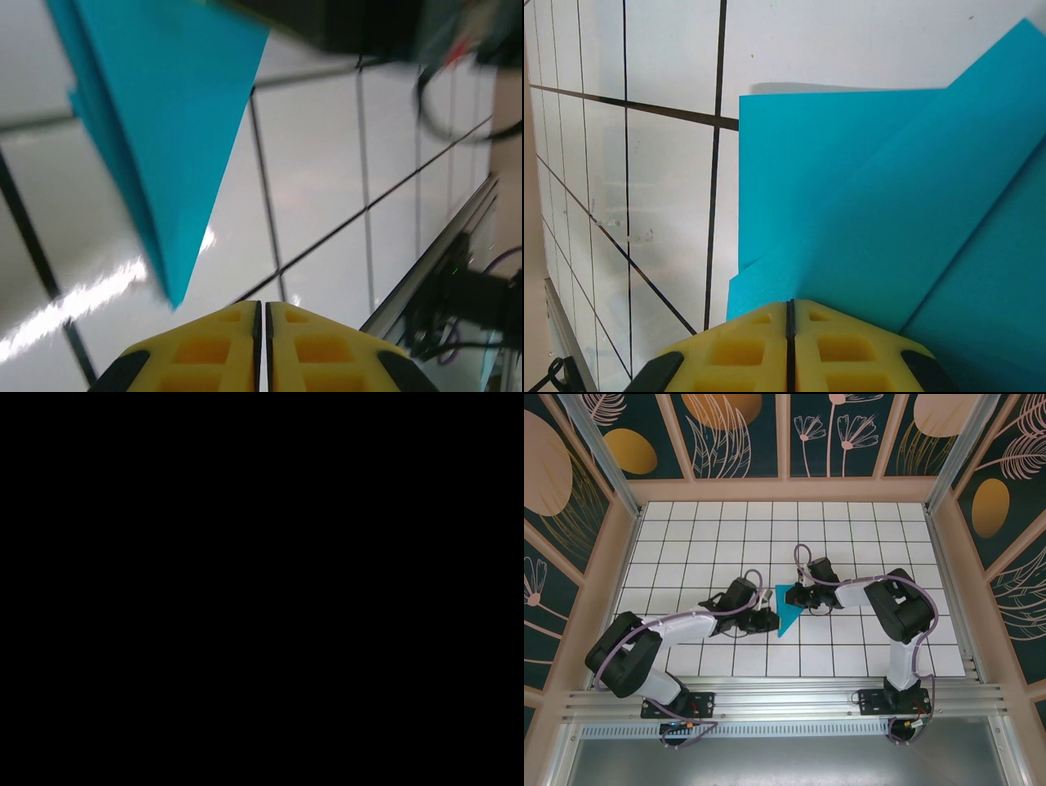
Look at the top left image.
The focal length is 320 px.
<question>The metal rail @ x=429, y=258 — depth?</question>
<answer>0.364 m</answer>
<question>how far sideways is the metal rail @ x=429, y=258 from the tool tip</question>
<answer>Right by 0.190 m</answer>
